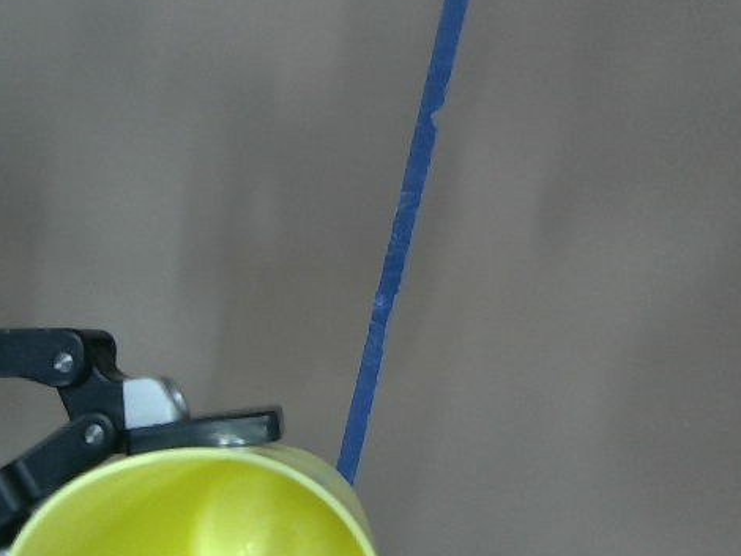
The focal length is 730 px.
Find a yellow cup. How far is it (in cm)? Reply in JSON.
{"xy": [158, 517], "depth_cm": 19.2}
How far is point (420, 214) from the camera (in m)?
0.30
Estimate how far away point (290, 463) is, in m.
0.16
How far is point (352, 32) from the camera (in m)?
0.31
